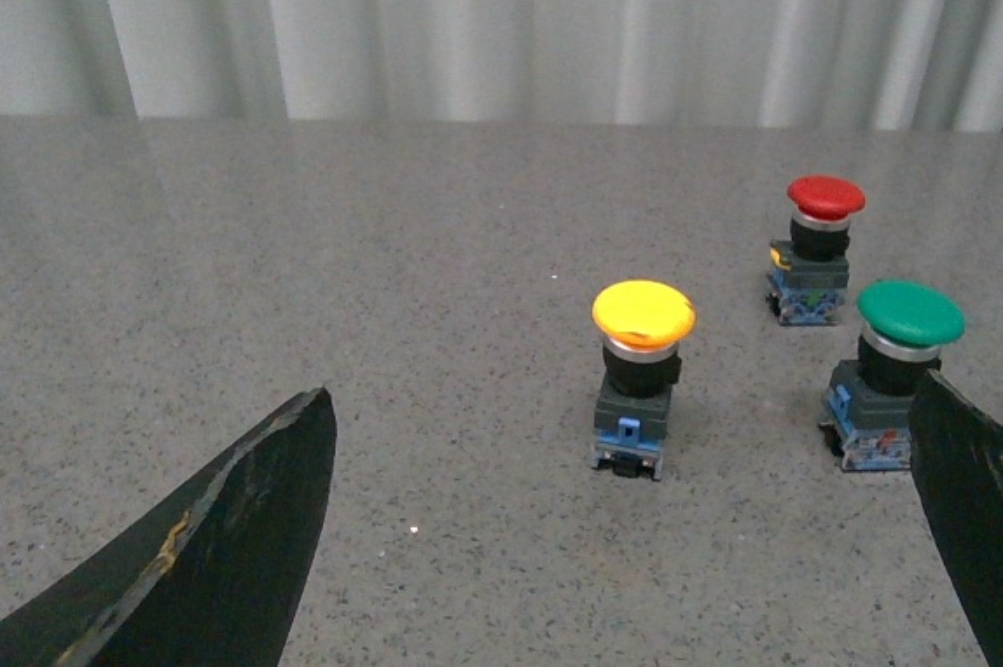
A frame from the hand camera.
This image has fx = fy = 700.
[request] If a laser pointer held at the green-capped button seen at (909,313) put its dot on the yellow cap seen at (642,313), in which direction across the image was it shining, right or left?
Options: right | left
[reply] left
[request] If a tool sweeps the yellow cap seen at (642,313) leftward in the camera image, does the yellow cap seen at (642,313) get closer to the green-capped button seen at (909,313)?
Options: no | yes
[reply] no
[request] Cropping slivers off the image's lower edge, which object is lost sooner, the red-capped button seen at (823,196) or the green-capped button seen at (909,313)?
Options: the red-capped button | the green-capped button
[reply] the green-capped button
